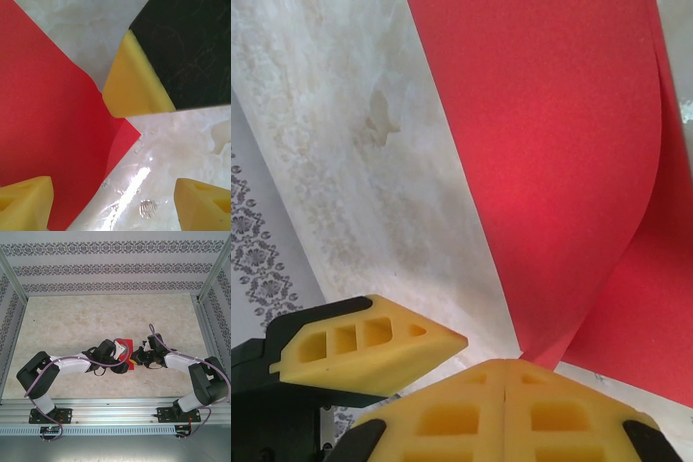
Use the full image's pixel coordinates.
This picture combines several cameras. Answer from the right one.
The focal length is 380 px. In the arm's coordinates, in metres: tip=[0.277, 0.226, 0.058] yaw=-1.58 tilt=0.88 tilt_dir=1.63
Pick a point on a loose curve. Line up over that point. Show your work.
Loose curve: pixel (563, 144)
Spot straight below the gripper: (623, 297)
Error right in the picture: about -0.027 m
Error up in the picture: about 0.044 m
Picture right, in the arm's axes = (cos(yaw), sin(yaw)) = (cos(-1.58), sin(-1.58)) = (-0.009, -1.000)
Picture up, in the arm's axes = (-sin(yaw), cos(yaw)) = (1.000, -0.009)
Move = error right * picture right + error up * picture up = -0.027 * (-0.009, -1.000) + 0.044 * (1.000, -0.009) = (0.044, 0.027) m
New position = tip + move = (0.277, 0.226) + (0.044, 0.027) = (0.321, 0.253) m
Length of the move = sqrt(0.044^2 + 0.027^2) = 0.052 m
Lined up to begin with (within 0.02 m)? 0.052 >= 0.02, so no
